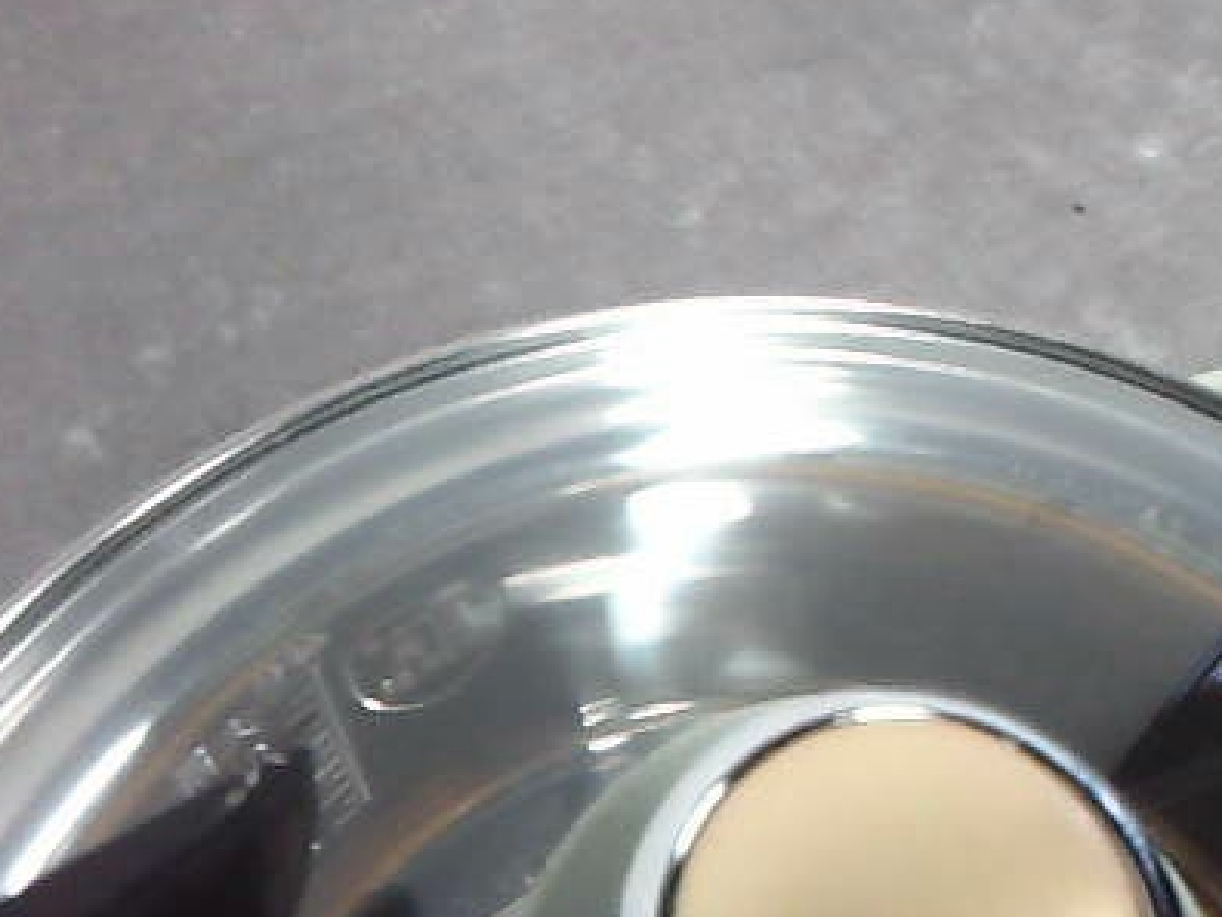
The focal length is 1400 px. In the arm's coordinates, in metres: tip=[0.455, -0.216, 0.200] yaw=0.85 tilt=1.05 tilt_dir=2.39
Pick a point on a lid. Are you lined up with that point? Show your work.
Lid: pixel (532, 551)
Spot straight below the gripper: (791, 788)
Gap right in the picture ≈ -0.035 m
Gap up in the picture ≈ 0.060 m
Picture right, in the arm's axes = (cos(yaw), sin(yaw)) = (cos(0.85), sin(0.85)) = (0.660, 0.751)
Picture up, in the arm's axes = (-sin(yaw), cos(yaw)) = (-0.751, 0.660)
Move = gap right * picture right + gap up * picture up = -0.035 * (0.660, 0.751) + 0.060 * (-0.751, 0.660) = (-0.068, 0.013) m
Goal = tip + move = (0.455, -0.216) + (-0.068, 0.013) = (0.387, -0.203) m
Length of the move = sqrt((-0.068)^2 + 0.013^2) = 0.069 m
Lined up (within 0.02 m)? 0.069 >= 0.02, so no
